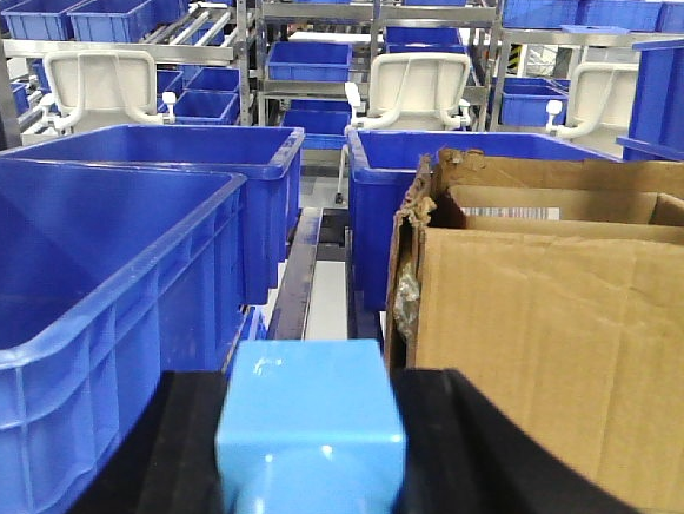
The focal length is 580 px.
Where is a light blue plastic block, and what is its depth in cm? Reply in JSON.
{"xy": [311, 441], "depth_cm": 8.6}
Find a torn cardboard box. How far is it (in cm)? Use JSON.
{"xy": [557, 314], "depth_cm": 32.0}
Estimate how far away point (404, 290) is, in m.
0.339
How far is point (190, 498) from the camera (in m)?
0.077
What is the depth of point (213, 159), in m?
1.039
